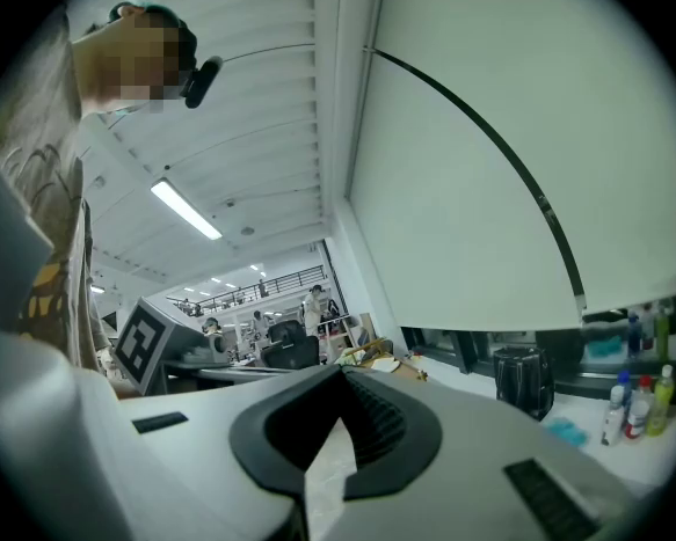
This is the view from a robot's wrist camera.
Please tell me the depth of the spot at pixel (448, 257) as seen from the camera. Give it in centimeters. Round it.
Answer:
86 centimeters.
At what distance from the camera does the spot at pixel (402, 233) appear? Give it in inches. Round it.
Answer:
50 inches.
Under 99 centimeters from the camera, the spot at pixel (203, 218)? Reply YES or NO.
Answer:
NO.
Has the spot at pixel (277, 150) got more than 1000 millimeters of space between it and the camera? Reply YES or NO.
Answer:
YES.
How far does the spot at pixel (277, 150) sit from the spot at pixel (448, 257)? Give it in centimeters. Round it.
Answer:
190 centimeters.
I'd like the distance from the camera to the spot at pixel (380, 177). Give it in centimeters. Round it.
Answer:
131 centimeters.
